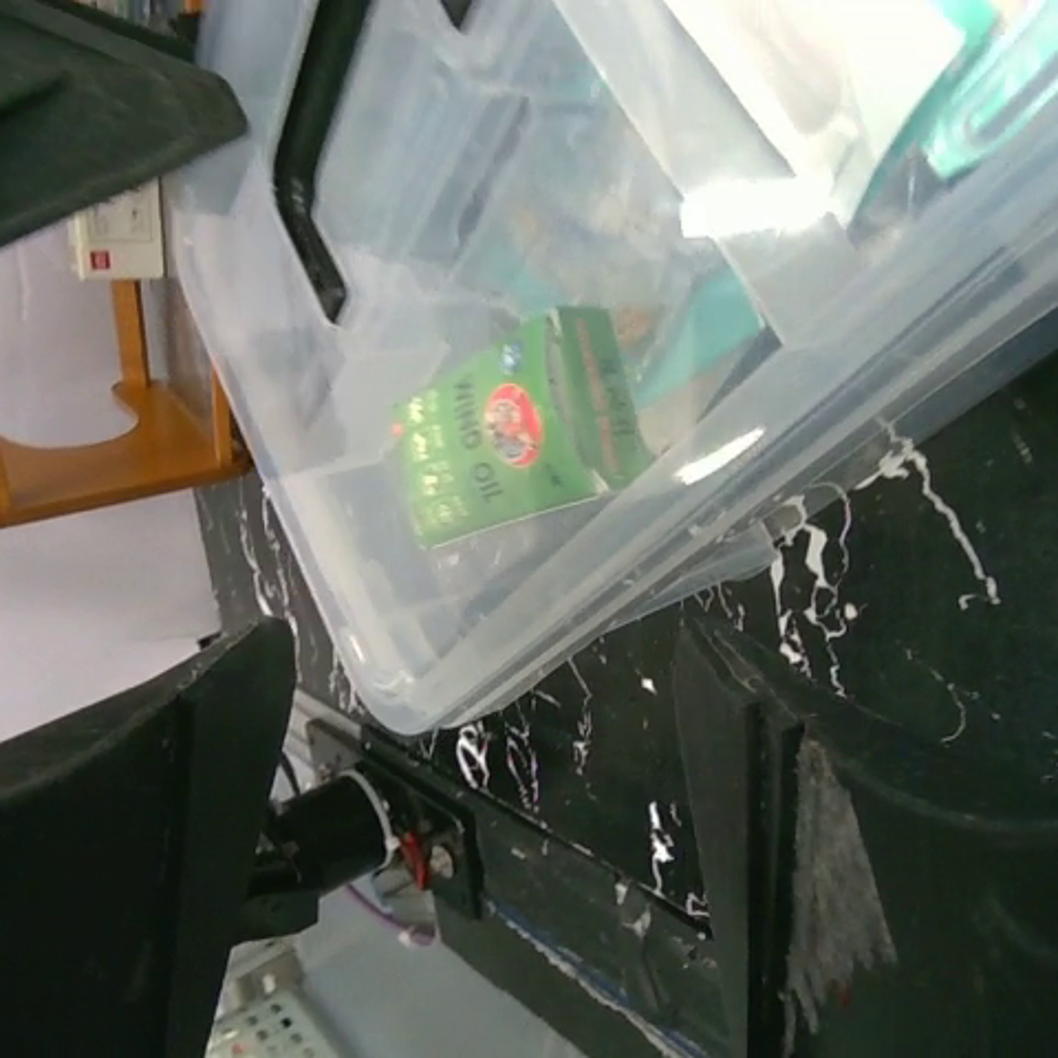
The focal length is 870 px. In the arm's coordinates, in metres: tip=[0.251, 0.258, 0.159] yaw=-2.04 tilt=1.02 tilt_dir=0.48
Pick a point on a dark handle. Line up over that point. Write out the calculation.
Dark handle: at (336, 34)
Spot straight below the gripper: (556, 610)
Gap right in the picture ≈ -0.052 m
Gap up in the picture ≈ 0.099 m
Picture right, in the arm's axes = (cos(yaw), sin(yaw)) = (cos(-2.04), sin(-2.04)) = (-0.452, -0.892)
Picture up, in the arm's axes = (-sin(yaw), cos(yaw)) = (0.892, -0.452)
Move = gap right × picture right + gap up × picture up = -0.052 × (-0.452, -0.892) + 0.099 × (0.892, -0.452) = (0.112, 0.002) m
Goal = tip + move = (0.251, 0.258) + (0.112, 0.002) = (0.363, 0.260) m
Distance to move = √(0.112² + 0.002²) = 0.112 m
Already lined up (within 0.02 m)? 0.112 ≥ 0.02, so no
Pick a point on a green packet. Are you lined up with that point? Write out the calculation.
Green packet: at (521, 435)
Spot straight below the gripper: (556, 610)
Gap right in the picture ≈ -0.009 m
Gap up in the picture ≈ 0.031 m
Picture right, in the arm's axes = (cos(yaw), sin(yaw)) = (cos(-2.04), sin(-2.04)) = (-0.452, -0.892)
Picture up, in the arm's axes = (-sin(yaw), cos(yaw)) = (0.892, -0.452)
Move = gap right × picture right + gap up × picture up = -0.009 × (-0.452, -0.892) + 0.031 × (0.892, -0.452) = (0.032, -0.006) m
Goal = tip + move = (0.251, 0.258) + (0.032, -0.006) = (0.283, 0.252) m
Distance to move = √(0.032² + (-0.006)²) = 0.033 m
Lined up (within 0.02 m)? 0.033 ≥ 0.02, so no
